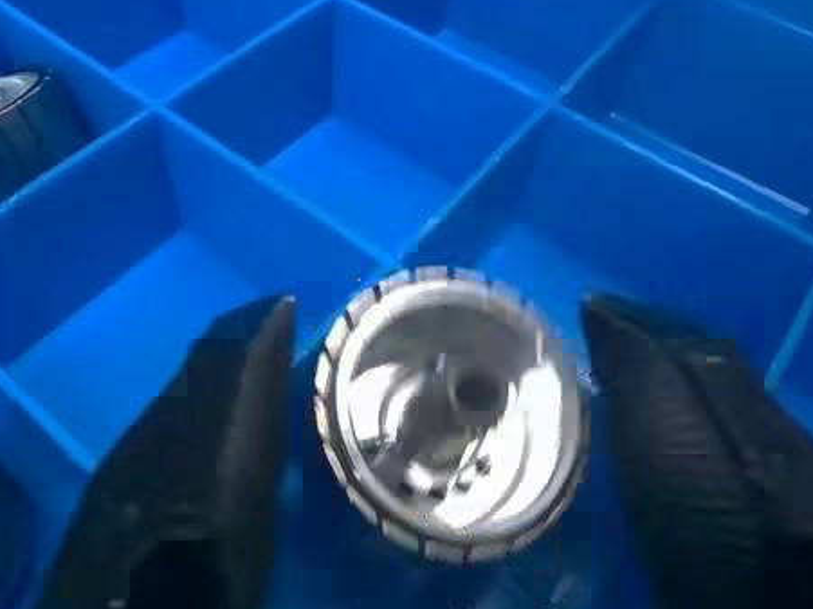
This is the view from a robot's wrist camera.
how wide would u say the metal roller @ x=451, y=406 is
Probably around 36 millimetres.

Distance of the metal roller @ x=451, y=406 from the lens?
96 millimetres or so.

